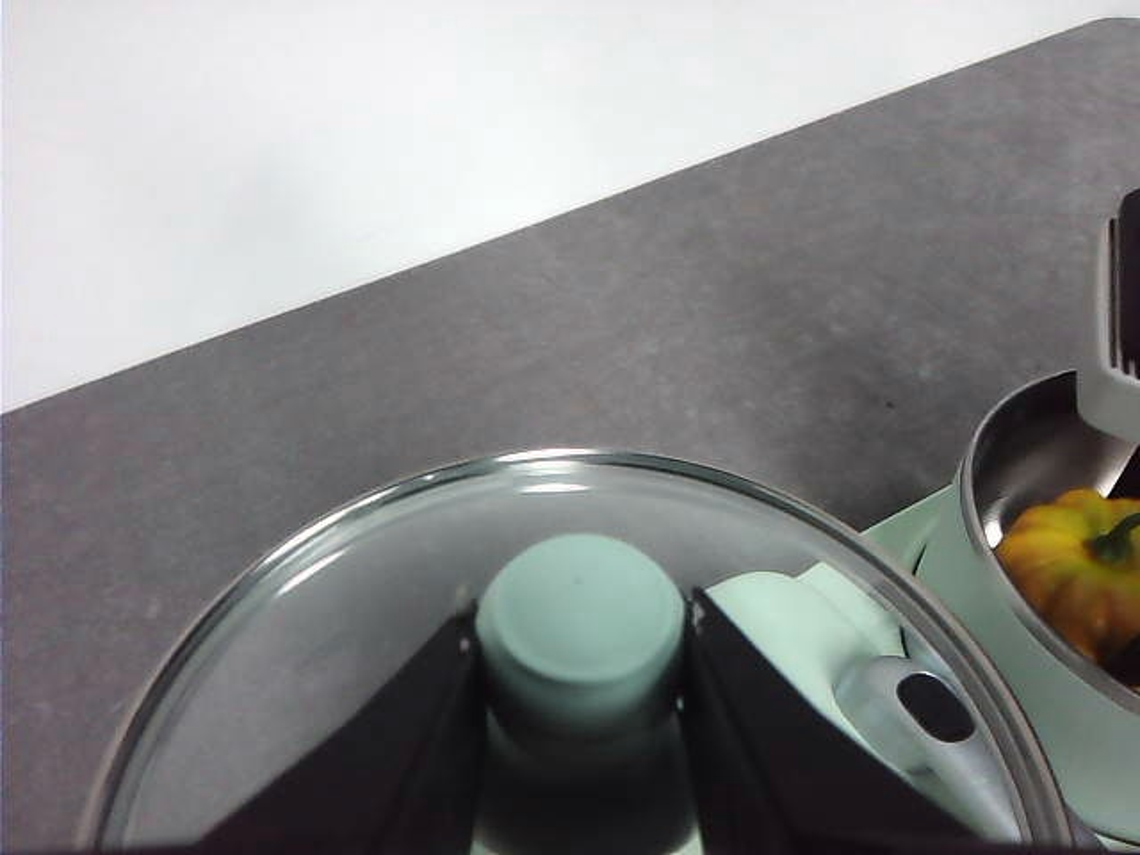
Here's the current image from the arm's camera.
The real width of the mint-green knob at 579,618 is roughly 2.6 centimetres.
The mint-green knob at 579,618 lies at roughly 10.7 centimetres from the camera.
